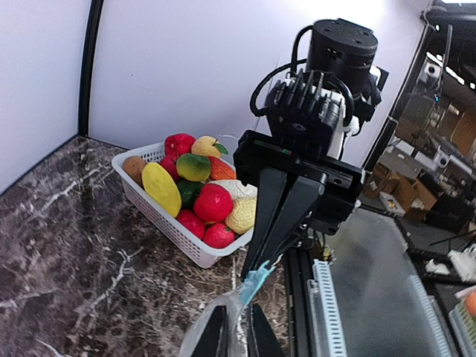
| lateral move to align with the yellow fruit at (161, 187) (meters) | 0.138 to the left |
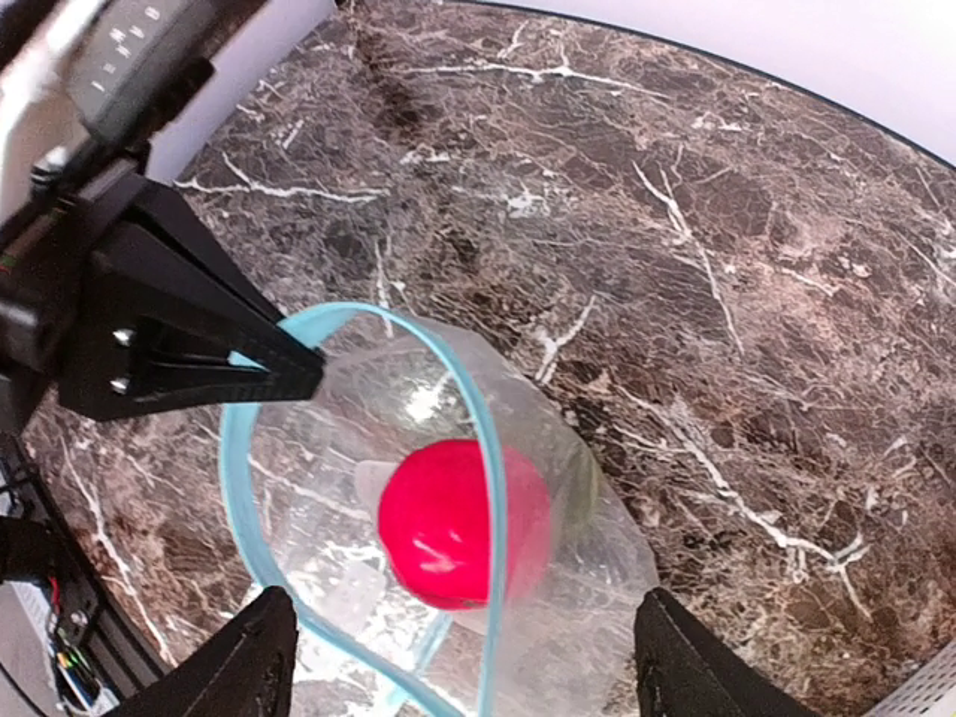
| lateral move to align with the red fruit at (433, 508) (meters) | 0.012 to the left |
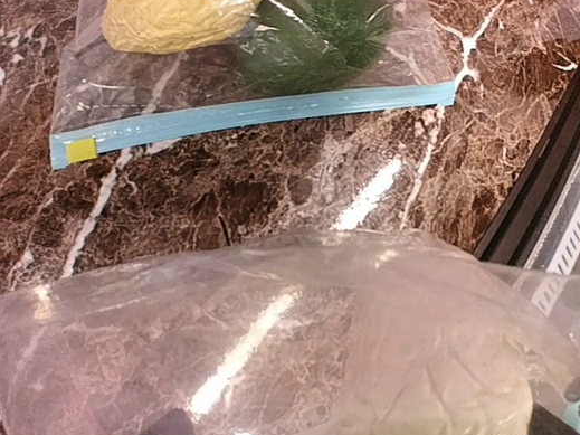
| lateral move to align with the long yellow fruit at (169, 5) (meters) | 0.074 to the left |
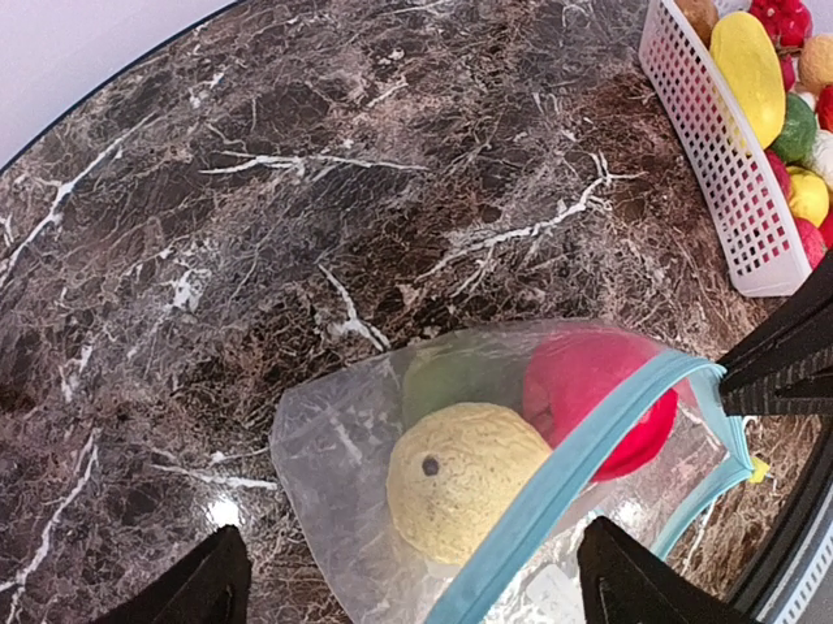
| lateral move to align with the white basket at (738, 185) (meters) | 0.255 to the right |
